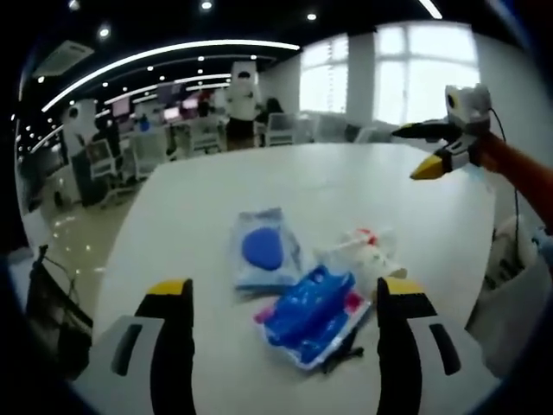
Guess how far the blue disc located at (x=262, y=249) is from the lens. Report lengths in cm.
34

Estimate depth: the blue packet located at (x=313, y=309). Report lengths in cm.
19

Find the distance between the blue packet located at (x=313, y=309) and the wrapped paper cup located at (x=367, y=259). Report lengths in cm.
13

How far off is the blue disc located at (x=262, y=249) from the white table located at (x=207, y=200), in cm?
28

